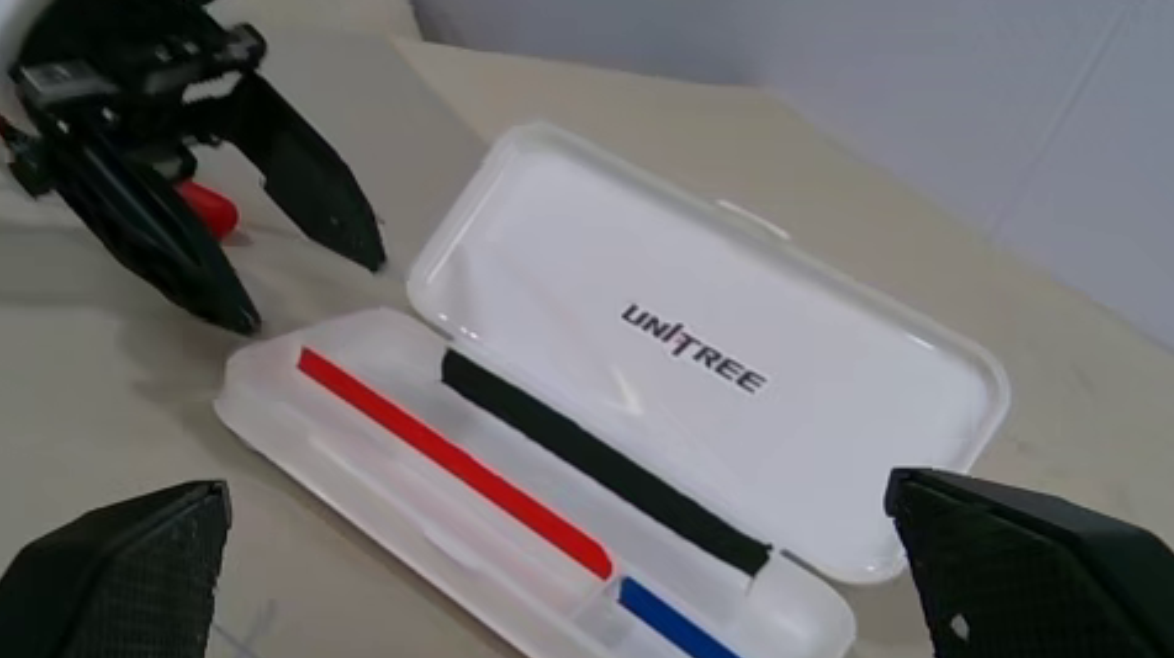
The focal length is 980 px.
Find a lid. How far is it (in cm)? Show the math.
Pixel: (758, 378)
Endpoints: (642, 464), (767, 234)
Apparent size = sqrt((767 - 642)**2 + (464 - 234)**2) = 262 px
Real size ~ 8.4 cm
Depth = focal length * real size / apparent size = 980 * 8.4 / 262 = 31.4 cm
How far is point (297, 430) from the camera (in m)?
0.303
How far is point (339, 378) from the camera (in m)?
0.312
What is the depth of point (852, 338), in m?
0.306
